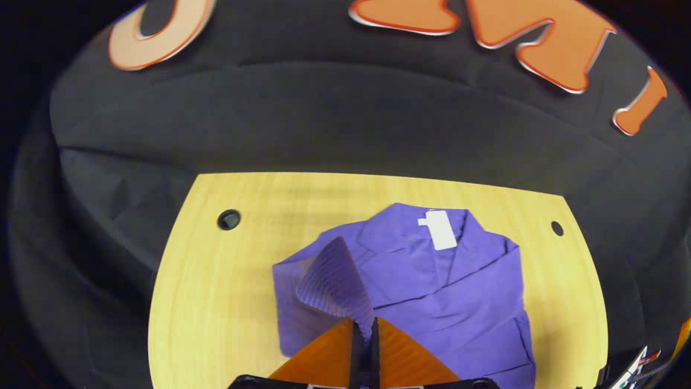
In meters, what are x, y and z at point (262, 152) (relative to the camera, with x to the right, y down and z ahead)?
(-0.190, -0.112, 0.515)

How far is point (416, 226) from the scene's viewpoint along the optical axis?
492 millimetres

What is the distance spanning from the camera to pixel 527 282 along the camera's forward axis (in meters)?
0.40

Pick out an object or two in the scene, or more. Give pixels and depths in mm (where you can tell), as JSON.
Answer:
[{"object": "sleeve", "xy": [326, 283]}, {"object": "purple shirt", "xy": [437, 290], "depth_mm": 387}]

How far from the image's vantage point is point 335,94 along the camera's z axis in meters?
0.37

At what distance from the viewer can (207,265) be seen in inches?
16.47

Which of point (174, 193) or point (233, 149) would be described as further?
point (174, 193)

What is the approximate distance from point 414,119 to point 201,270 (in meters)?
0.54

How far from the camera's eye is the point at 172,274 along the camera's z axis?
1.301 feet

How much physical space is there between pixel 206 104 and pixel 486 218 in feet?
2.28

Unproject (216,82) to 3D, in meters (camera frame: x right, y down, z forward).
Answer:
(-0.227, -0.232, 0.333)

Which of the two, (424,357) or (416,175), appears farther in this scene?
(416,175)

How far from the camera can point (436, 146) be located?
47.5 cm

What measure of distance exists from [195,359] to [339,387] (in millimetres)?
433

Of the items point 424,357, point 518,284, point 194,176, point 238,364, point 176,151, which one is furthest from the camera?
point 194,176

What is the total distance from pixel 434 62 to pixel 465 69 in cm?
5.1

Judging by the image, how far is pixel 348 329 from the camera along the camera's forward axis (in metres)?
0.12

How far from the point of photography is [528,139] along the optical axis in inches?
16.15
